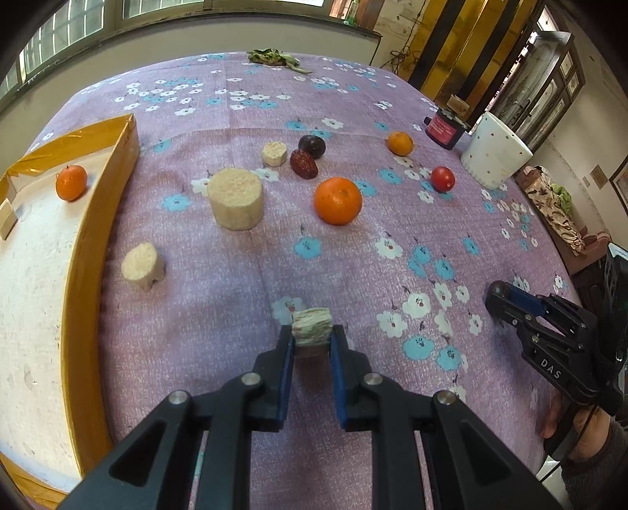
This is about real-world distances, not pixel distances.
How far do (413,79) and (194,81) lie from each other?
4.493 feet

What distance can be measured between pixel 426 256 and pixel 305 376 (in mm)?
138

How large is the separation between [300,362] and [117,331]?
11.4 cm

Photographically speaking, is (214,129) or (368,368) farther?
(214,129)

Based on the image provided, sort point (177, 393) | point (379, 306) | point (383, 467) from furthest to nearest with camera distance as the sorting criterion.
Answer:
point (379, 306) > point (177, 393) > point (383, 467)

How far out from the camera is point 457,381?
0.134 meters

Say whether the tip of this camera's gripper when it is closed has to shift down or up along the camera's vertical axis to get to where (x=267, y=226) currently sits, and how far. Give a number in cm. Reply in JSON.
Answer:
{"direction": "up", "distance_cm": 6.5}

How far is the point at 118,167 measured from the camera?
133 mm

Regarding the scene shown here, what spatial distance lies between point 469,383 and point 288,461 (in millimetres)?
142

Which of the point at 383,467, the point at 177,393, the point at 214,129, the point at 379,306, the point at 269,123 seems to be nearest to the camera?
the point at 383,467

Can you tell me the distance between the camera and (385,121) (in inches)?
11.95

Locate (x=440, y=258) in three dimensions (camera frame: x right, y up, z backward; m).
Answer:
(0.115, 0.011, -0.191)

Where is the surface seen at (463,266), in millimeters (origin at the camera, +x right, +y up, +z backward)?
(145, 4, -196)

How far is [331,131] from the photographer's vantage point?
0.805 ft

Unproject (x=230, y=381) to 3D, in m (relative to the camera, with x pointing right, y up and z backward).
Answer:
(-0.027, -0.038, -0.072)

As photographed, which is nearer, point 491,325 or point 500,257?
point 491,325

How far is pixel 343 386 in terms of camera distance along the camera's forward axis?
0.244 feet

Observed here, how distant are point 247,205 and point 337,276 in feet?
0.243

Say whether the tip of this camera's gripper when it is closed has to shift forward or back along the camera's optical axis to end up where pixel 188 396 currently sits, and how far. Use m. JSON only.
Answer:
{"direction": "back", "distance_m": 0.067}

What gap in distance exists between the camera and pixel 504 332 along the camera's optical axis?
0.172 metres

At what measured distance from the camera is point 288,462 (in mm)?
100

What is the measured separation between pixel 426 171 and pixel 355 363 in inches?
10.39

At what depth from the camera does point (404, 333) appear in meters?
0.150

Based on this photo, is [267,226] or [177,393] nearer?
[177,393]

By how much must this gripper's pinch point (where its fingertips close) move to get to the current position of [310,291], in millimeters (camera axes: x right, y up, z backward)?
(0, 21, -20)

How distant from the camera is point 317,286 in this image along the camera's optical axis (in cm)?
15.4

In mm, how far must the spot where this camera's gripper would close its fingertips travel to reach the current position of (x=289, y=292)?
30
